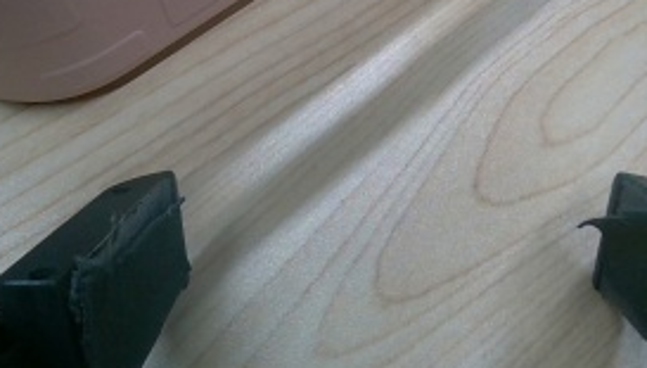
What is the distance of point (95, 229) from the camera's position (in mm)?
71

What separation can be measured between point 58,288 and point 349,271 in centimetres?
5.4

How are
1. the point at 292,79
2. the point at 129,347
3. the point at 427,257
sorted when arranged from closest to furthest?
the point at 129,347
the point at 427,257
the point at 292,79

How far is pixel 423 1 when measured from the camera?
131 millimetres

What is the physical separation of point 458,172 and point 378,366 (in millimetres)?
44

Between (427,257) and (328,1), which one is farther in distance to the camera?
(328,1)

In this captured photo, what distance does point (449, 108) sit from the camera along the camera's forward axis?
116mm

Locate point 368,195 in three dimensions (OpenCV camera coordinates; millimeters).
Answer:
(10, 3, 107)

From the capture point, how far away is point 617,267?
0.265ft

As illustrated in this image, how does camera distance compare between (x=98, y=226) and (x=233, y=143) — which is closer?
(x=98, y=226)

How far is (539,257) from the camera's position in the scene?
0.325ft

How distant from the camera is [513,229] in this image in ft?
0.335

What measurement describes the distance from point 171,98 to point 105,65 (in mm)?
15

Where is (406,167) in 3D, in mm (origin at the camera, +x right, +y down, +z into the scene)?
(18, -3, 110)

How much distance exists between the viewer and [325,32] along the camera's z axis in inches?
5.03

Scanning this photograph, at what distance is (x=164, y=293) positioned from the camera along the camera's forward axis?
0.082 metres

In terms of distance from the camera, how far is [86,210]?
0.250 ft

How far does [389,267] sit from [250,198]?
3.2 centimetres

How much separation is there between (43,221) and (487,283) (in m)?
0.090

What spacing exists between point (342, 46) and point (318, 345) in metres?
0.070

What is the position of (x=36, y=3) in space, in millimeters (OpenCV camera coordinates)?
(-50, -31, 94)

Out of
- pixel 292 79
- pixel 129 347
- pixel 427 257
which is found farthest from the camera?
pixel 292 79

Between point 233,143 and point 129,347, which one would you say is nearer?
point 129,347
